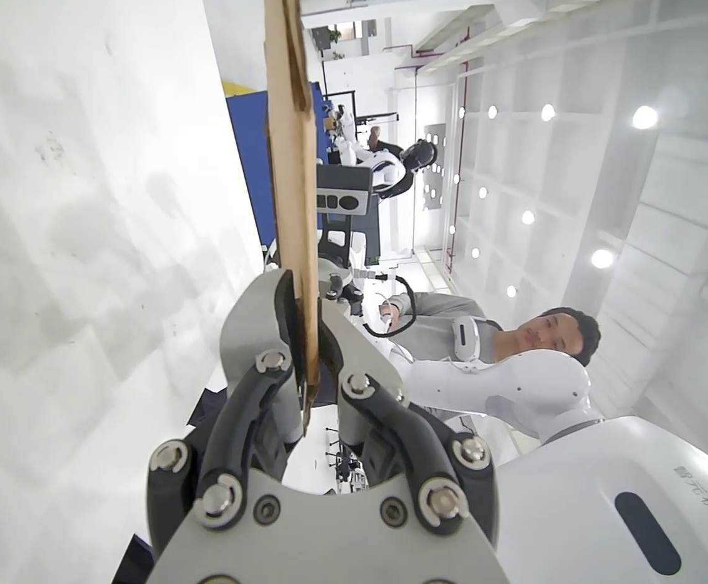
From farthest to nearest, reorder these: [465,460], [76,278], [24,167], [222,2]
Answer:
[222,2], [76,278], [24,167], [465,460]

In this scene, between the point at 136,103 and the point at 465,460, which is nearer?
the point at 465,460

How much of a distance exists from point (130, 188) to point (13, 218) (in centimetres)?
12.1

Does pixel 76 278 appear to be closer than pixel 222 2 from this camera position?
Yes

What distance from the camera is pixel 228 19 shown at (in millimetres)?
2330

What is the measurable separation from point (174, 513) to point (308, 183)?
92 mm

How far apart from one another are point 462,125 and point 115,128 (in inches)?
295.66

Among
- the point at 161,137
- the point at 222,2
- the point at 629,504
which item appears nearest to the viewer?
the point at 629,504

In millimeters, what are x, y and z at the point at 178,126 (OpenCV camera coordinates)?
(-222, -211, 359)

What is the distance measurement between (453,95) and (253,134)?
6707 mm

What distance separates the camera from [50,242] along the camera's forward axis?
18.0 cm

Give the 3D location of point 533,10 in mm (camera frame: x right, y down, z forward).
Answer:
(2327, -3632, 3842)

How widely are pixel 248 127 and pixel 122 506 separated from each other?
1354 millimetres

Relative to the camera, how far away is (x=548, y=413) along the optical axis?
43.7cm

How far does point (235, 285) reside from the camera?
0.492 metres

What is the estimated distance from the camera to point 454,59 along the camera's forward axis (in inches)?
233.64

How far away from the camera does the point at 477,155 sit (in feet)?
19.989

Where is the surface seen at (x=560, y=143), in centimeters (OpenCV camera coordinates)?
(293.4, -210.9, 441.7)

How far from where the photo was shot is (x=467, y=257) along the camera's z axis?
7038 millimetres

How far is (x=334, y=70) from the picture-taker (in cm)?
630.6

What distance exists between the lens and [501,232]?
5.980 metres

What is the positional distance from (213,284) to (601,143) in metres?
5.090

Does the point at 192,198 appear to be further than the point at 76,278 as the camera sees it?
Yes
